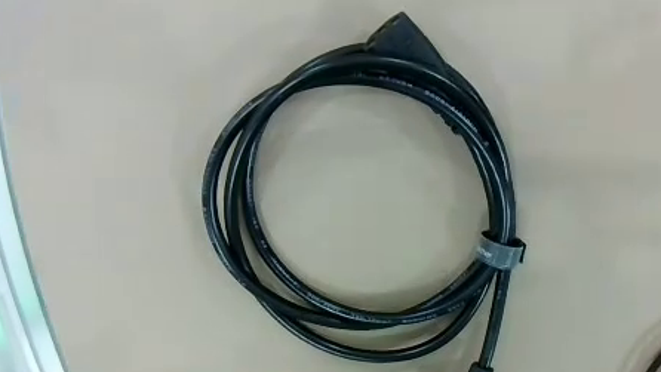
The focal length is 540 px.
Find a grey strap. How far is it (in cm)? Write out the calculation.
Position in the image: (504, 257)
Endpoints: (476, 248), (523, 257)
Size in pixels = sqrt((523 - 476)^2 + (257 - 248)^2) = 48 px
Actual size: about 2.3 cm
Distance = focal length * actual size / size in pixels = 540 * 2.3 / 48 = 25.9 cm
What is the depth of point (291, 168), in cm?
24.4
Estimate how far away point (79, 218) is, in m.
0.24
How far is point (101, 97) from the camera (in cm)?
22.0
